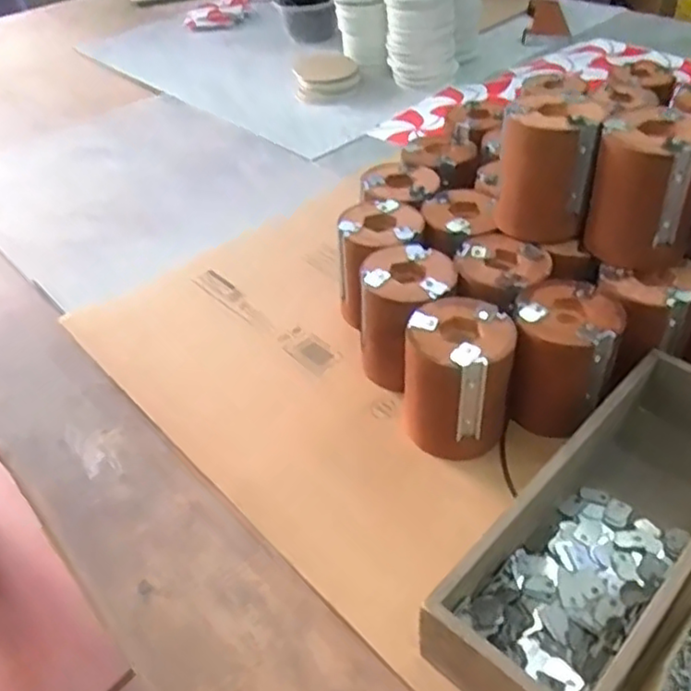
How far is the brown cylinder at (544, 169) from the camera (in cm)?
56.3
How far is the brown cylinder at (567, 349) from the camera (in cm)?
52.3
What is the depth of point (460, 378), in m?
0.48
